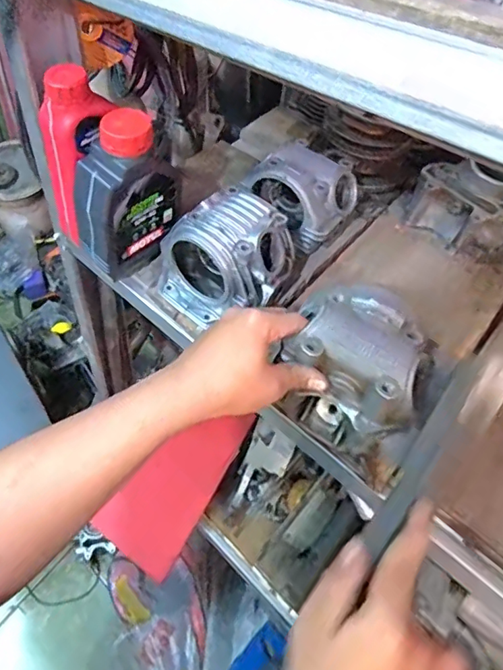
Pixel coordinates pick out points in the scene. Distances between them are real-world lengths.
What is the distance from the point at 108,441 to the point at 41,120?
0.328 m

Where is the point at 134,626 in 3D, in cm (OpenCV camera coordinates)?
(-25.0, 56.3, 117.4)

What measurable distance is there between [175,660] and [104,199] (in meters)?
0.969

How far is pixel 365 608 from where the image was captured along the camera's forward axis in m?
0.396

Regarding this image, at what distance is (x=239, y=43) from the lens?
0.247 m

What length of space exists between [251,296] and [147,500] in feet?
2.083

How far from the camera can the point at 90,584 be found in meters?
1.378

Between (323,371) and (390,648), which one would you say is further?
(323,371)

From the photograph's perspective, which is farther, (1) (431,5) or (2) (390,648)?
(2) (390,648)

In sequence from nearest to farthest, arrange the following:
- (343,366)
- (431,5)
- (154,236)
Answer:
(431,5), (343,366), (154,236)

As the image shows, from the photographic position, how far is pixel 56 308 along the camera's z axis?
5.314 feet

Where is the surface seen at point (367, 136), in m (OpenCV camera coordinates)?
(0.152, -0.263, 0.658)

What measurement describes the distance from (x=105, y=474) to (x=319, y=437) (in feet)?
0.683

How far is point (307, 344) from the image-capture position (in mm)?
469

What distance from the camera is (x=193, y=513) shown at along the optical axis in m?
1.025

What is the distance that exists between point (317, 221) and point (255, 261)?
12.4cm

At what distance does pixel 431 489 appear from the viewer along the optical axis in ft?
1.430

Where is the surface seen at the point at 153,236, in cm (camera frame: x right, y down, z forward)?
(-11.6, -11.8, 58.6)

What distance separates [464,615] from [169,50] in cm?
80.6

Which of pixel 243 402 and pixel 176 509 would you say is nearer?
pixel 243 402

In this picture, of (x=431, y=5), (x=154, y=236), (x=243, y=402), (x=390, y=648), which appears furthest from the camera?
(x=154, y=236)

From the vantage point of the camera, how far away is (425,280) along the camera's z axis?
643 millimetres

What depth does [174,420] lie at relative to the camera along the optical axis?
15.94 inches
